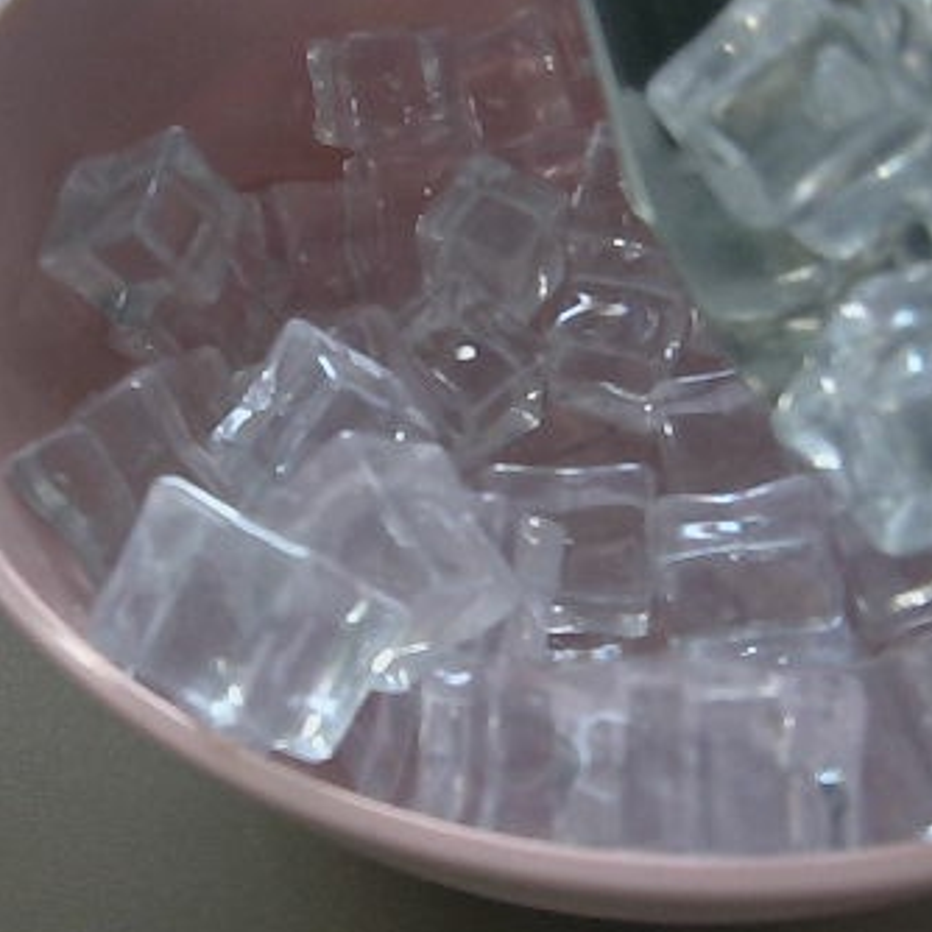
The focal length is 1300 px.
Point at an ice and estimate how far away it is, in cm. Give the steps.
Position in the image: (227, 618)
Opposite edges: (121, 561), (364, 697)
Size in pixels = sqrt((364 - 121)^2 + (697 - 561)^2) = 278 px
Actual size ≈ 3.6 cm
Distance from the camera = focal length * actual size / size in pixels = 1300 * 3.6 / 278 = 16.8 cm
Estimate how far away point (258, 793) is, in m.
0.12
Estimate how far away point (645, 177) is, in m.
0.19
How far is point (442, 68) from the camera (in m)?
0.24
